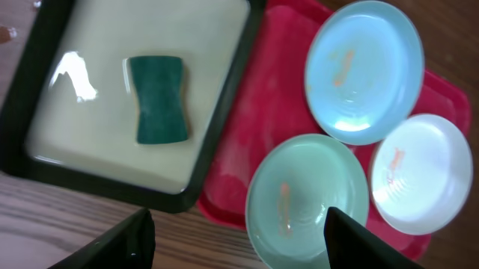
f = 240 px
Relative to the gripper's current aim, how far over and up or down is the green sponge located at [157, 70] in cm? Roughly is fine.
left: 8 centimeters, up: 2 centimeters
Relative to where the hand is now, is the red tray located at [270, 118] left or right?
right
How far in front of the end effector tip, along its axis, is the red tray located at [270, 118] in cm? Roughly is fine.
around 22 centimeters
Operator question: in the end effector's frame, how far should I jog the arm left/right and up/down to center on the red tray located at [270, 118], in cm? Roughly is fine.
right: 4 centimeters, down: 5 centimeters
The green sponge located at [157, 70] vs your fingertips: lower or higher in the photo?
higher
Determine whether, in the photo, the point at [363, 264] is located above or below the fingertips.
below
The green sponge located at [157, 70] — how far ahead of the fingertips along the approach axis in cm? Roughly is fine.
around 18 centimeters
